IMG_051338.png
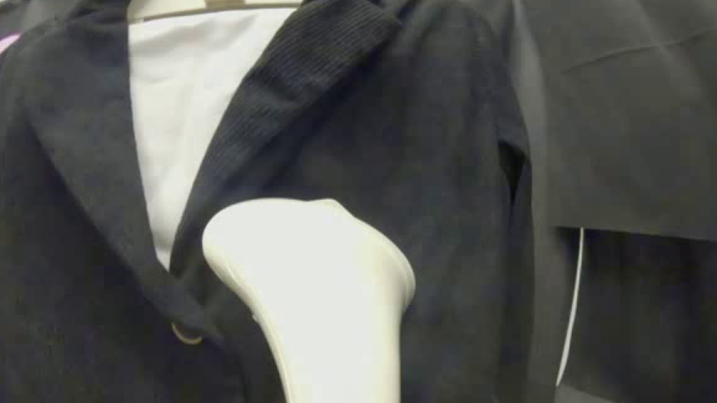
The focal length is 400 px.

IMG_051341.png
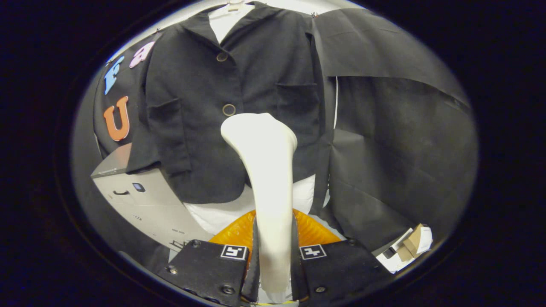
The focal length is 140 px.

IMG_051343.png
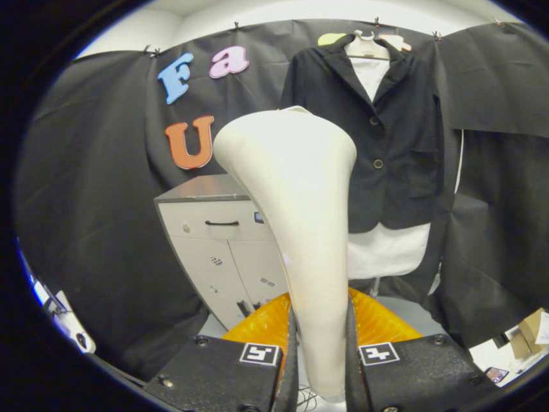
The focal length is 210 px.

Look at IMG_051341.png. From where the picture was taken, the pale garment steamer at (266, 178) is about 12.2 cm away.
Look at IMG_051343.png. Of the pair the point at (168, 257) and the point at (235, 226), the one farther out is the point at (168, 257).
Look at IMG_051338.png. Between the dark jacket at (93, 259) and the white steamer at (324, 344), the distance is 14.6 cm.
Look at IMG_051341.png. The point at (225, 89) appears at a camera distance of 20.7 cm.
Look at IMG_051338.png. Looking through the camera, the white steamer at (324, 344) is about 11.5 cm away.
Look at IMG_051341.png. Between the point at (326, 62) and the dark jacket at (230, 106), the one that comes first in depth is the dark jacket at (230, 106).
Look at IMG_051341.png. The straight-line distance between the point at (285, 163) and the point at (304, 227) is 7.1 cm.
